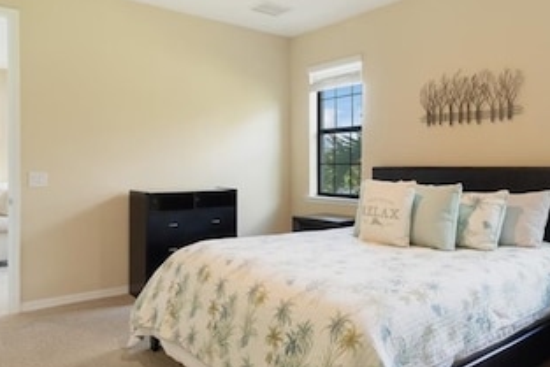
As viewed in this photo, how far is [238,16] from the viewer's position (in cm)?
506

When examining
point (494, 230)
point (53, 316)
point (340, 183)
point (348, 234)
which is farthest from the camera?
point (340, 183)

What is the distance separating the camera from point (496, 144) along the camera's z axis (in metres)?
3.45

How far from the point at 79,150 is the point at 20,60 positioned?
821 millimetres

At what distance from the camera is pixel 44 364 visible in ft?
10.5

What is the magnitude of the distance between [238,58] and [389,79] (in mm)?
1778

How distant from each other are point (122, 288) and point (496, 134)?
11.9 feet

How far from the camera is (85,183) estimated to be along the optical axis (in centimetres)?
462

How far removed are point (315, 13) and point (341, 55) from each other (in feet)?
1.63

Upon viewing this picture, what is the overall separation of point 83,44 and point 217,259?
9.11 ft

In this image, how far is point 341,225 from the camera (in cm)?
438

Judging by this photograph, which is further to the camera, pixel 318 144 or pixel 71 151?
pixel 318 144

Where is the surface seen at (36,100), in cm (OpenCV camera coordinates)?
(-187, -68, 441)

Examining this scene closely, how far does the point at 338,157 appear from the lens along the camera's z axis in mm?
5287

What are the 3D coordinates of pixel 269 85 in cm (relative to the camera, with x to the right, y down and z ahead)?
(-1, -113, 559)

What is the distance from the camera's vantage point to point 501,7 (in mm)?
3358

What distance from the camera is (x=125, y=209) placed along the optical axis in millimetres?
4821

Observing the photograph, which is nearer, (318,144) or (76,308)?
(76,308)

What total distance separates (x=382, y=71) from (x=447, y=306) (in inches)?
118

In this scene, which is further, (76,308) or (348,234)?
(76,308)

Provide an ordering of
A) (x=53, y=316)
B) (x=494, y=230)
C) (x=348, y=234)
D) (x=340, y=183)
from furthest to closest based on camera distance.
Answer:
(x=340, y=183), (x=53, y=316), (x=348, y=234), (x=494, y=230)

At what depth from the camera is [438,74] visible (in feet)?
12.9

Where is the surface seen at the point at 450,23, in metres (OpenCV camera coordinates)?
(1.48, -1.35, 3.79)
